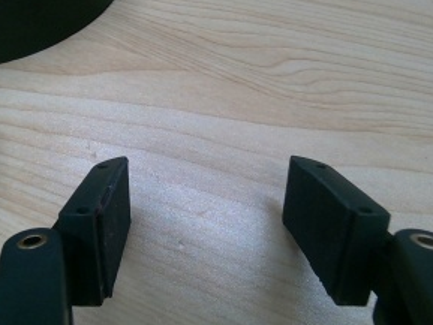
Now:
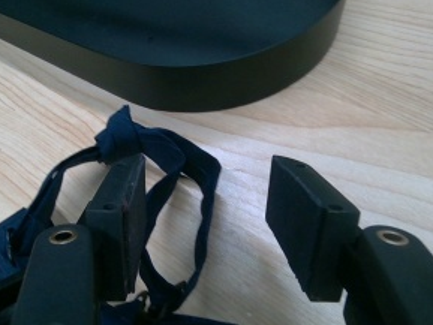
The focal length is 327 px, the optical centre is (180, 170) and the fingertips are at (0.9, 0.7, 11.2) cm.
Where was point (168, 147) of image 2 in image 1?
out of view
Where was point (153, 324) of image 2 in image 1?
out of view
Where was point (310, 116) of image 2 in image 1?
[84, 64]
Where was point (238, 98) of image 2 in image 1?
[14, 51]
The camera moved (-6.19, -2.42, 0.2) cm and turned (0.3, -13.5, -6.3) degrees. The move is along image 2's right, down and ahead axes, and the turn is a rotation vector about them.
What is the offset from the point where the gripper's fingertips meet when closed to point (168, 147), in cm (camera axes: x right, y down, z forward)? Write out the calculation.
Match in image 1: out of view, so can't triangulate
Depth ≈ 13.5 cm
Right of the camera = (x - centre x) × depth / focal length = (168 - 180) × 13.5 / 327 = -0.5 cm
Down from the camera = (y - centre y) × depth / focal length = (147 - 170) × 13.5 / 327 = -0.9 cm
Offset = (right, down, depth) - fingertips = (-0.5, -0.9, 13.5) - (0.9, 0.7, 11.2) = (-1.4, -1.6, 2.3) cm
Between the fingers? no
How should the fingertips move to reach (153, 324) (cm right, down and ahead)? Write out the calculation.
Match in image 1: out of view, so can't triangulate
Depth ≈ 10.1 cm
Right of the camera = (x - centre x) × depth / focal length = (153 - 180) × 10.1 / 327 = -0.8 cm
Down from the camera = (y - centre y) × depth / focal length = (324 - 170) × 10.1 / 327 = 4.8 cm
Offset = (right, down, depth) - fingertips = (-0.8, 4.8, 10.1) - (0.9, 0.7, 11.2) = (-1.7, 4.1, -1.1) cm
Between the fingers? no
